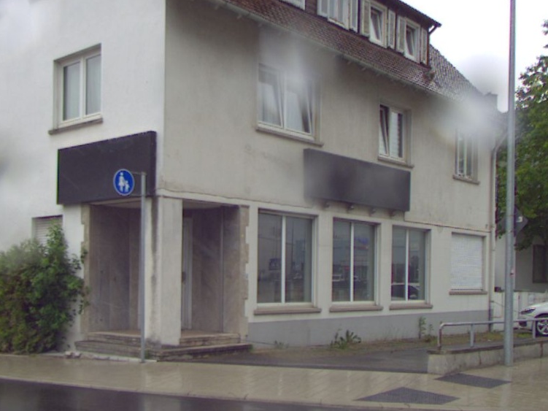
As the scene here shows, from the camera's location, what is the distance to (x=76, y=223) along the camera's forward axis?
14.3 metres

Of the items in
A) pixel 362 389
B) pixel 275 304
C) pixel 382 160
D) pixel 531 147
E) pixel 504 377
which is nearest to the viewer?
pixel 362 389

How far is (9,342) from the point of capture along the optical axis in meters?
14.3

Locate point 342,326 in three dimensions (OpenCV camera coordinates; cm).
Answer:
(154, 270, 1689)

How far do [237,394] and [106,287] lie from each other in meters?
5.49

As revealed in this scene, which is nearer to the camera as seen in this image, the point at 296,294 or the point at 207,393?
the point at 207,393

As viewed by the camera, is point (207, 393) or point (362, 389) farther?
point (362, 389)

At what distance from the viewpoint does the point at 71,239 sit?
47.1 ft

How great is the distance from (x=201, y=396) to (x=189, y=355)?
3.31 metres

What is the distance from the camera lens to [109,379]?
10.3 metres

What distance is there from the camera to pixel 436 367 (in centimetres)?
1201

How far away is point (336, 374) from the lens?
11232 millimetres

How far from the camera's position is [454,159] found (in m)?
21.8

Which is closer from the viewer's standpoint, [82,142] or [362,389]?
[362,389]

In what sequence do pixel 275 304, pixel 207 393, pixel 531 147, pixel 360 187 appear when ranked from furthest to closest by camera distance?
pixel 531 147 > pixel 360 187 > pixel 275 304 > pixel 207 393

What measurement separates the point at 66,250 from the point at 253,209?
389cm

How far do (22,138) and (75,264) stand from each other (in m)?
3.40

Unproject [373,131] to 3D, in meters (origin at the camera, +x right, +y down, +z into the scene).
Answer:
(2.37, -1.71, 18.44)

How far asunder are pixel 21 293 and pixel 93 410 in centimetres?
267

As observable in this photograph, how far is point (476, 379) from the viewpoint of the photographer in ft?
37.4

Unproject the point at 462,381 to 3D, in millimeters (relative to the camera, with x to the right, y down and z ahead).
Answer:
(2841, 2597, 11357)

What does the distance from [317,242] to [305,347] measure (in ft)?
7.88

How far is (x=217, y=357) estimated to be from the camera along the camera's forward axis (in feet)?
41.9
